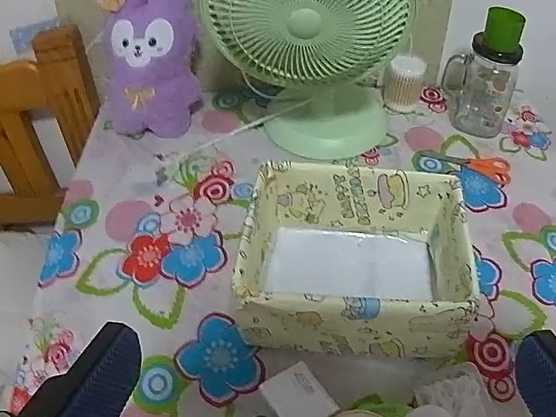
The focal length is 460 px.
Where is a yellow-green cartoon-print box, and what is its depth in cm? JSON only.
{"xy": [358, 324], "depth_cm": 35.8}
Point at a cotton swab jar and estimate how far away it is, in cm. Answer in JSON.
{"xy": [406, 84], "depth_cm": 64.9}
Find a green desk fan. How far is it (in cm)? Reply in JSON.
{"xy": [311, 31], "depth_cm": 42.6}
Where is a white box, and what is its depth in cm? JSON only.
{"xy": [298, 393], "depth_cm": 36.3}
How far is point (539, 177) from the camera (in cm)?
59.7
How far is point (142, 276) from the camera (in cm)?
46.5
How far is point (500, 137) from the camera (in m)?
0.654
